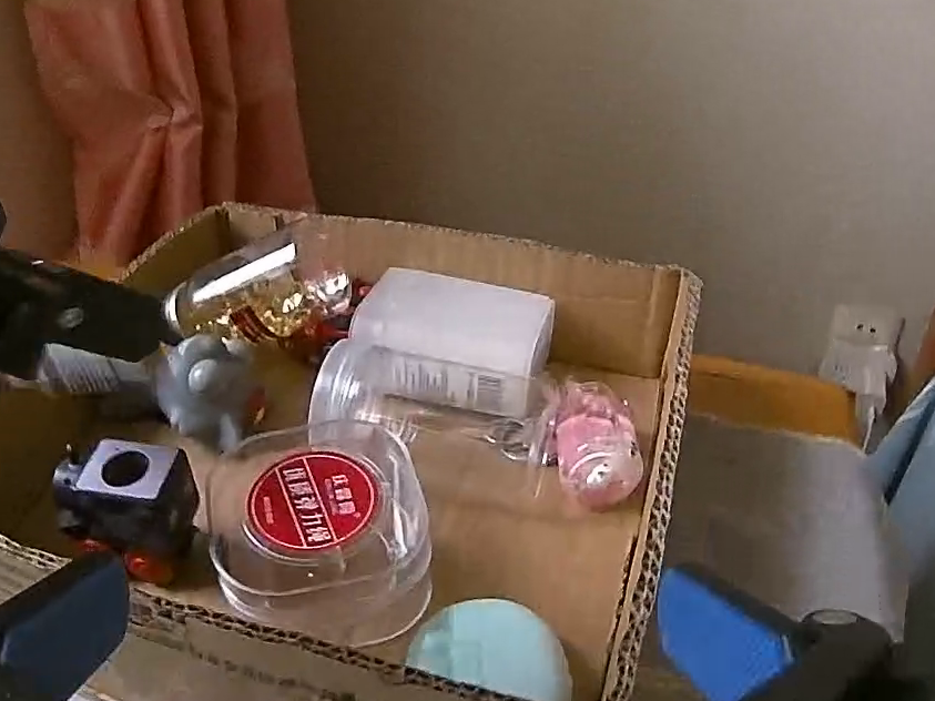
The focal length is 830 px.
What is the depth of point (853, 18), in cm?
68.4
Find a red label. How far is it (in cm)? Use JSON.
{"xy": [319, 535], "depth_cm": 26.4}
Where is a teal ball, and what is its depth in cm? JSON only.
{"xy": [489, 653], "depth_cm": 24.0}
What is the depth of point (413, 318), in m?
0.37
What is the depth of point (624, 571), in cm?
29.1
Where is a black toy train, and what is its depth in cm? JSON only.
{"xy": [125, 491], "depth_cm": 26.9}
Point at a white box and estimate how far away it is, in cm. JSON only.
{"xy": [458, 321], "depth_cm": 37.2}
